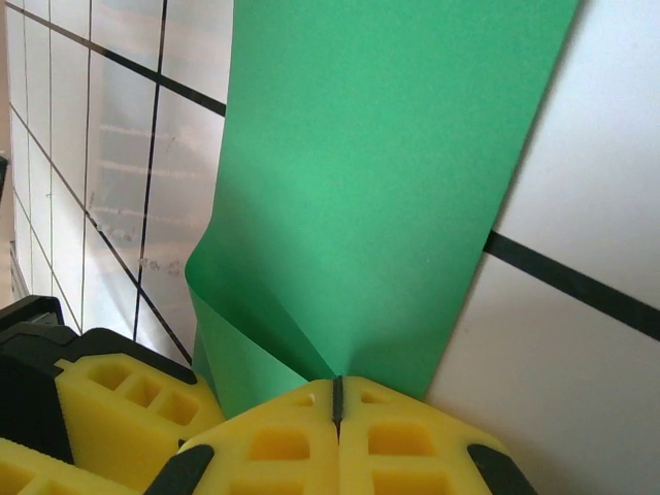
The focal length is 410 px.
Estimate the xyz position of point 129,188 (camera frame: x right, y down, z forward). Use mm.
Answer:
(-100, -32, 201)

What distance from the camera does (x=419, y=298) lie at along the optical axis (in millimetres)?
84

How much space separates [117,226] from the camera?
220 mm

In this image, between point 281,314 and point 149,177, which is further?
point 149,177

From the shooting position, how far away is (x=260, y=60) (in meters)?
0.115

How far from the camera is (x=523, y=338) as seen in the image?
0.070m

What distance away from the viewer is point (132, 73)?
185mm

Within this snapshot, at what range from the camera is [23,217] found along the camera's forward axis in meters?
0.461

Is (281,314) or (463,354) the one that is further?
(281,314)

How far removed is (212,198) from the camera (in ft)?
0.466

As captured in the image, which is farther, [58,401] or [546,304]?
[58,401]

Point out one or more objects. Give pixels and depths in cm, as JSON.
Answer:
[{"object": "paper", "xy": [382, 186], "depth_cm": 8.8}]

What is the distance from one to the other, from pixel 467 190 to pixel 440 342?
3.0 centimetres

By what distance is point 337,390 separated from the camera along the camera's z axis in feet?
0.272

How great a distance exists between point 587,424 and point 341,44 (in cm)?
8.9

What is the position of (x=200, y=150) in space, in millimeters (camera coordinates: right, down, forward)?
(-46, -36, 145)

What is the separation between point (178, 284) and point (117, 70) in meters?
0.115

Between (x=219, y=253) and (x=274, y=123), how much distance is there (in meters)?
0.050
